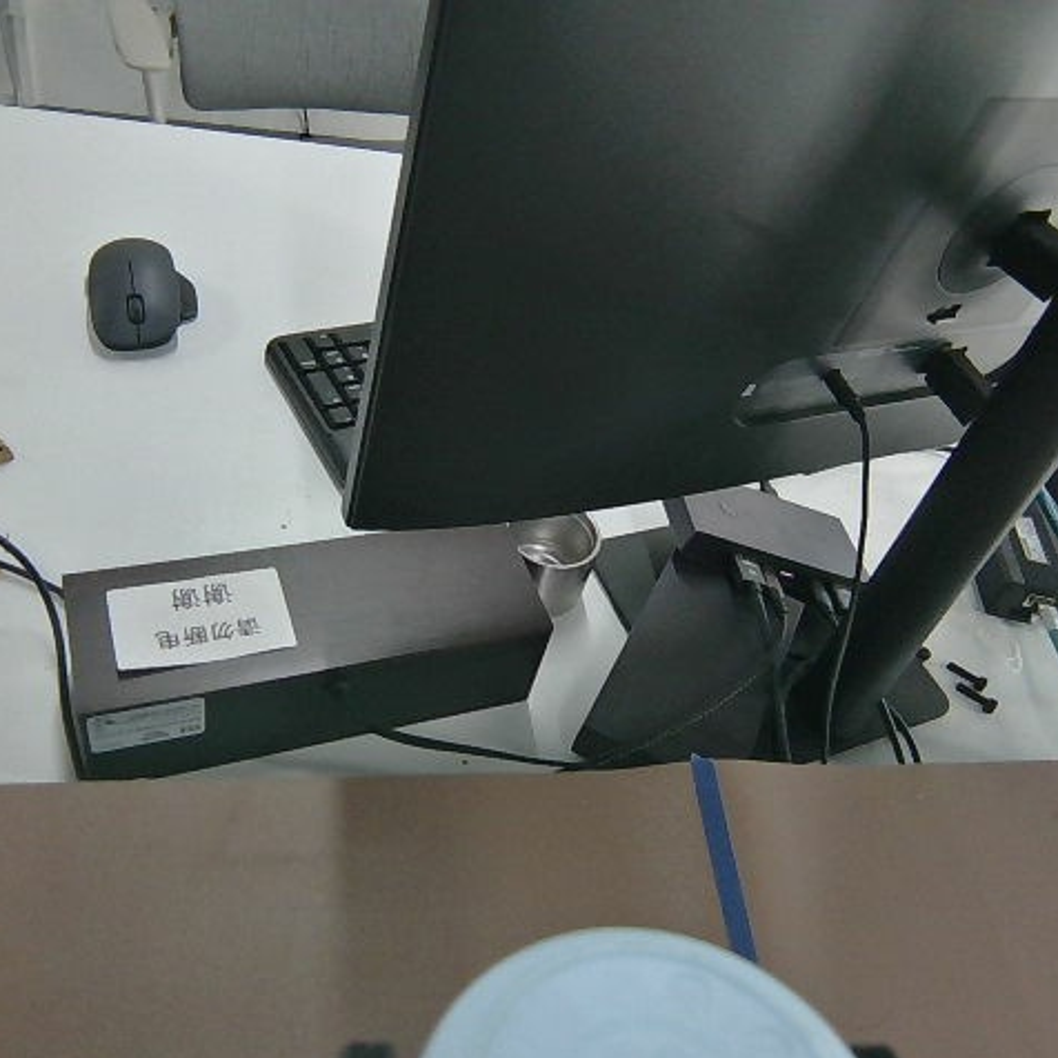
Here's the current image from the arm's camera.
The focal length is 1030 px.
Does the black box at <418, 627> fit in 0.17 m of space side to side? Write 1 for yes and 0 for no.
1
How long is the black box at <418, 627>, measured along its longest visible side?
Roughly 0.224 m.
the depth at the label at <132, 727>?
Roughly 0.461 m.
